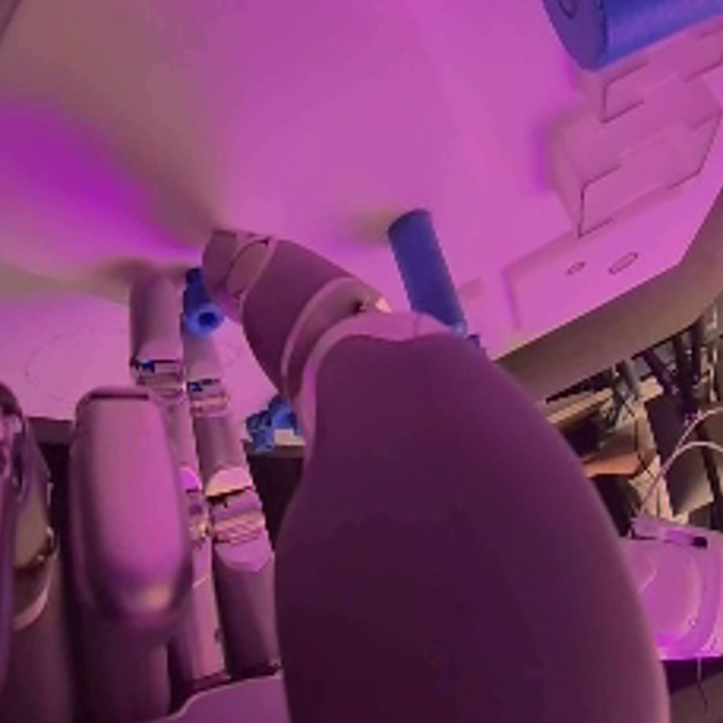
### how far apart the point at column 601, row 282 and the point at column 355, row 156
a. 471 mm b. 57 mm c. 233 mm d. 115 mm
c. 233 mm

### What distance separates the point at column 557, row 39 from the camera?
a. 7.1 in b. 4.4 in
b. 4.4 in

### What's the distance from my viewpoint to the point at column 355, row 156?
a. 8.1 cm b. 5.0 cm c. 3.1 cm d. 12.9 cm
d. 12.9 cm

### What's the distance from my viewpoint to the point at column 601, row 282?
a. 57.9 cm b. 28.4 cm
b. 28.4 cm

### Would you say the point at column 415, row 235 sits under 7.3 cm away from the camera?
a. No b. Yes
a. No

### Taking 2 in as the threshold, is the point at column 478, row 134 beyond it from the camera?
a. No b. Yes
b. Yes

